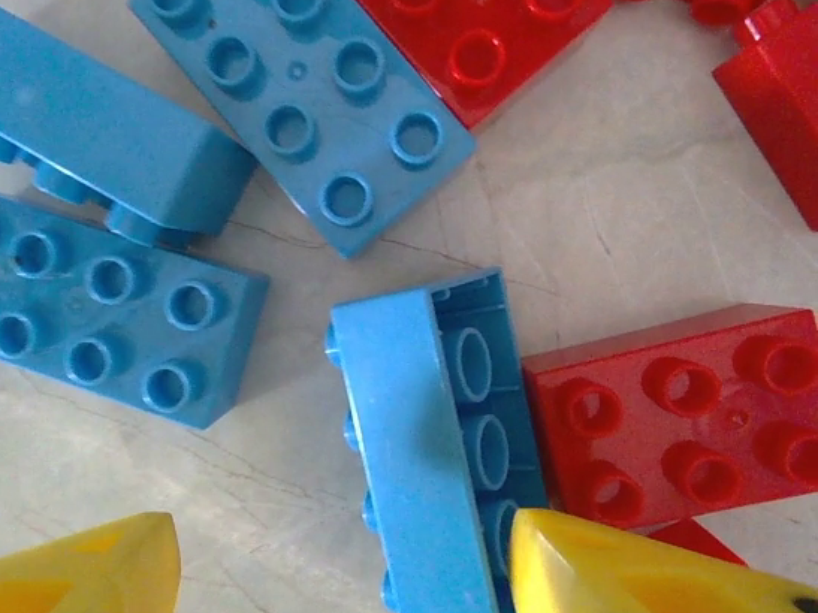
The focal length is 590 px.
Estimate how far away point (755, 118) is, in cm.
11.1
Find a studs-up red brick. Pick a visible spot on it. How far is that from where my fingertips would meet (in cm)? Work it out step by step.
Where the fingertips would meet: at (341, 542), depth ≈ 9.3 cm
Studs-up red brick: at (684, 419), depth ≈ 10.4 cm
Ahead = object depth - fingertip depth = 10.4 - 9.3 = 1.1 cm
Right of the fingertips ≈ 6.1 cm
Down from the fingertips ≈ -1.7 cm
Straight-line distance = √(ahead² + right² + down²) = √(1.1² + 6.1² + (-1.7)²) = 6.4 cm
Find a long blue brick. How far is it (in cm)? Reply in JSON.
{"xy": [42, 292], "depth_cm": 11.3}
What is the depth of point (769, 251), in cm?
11.6
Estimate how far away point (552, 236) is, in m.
0.12
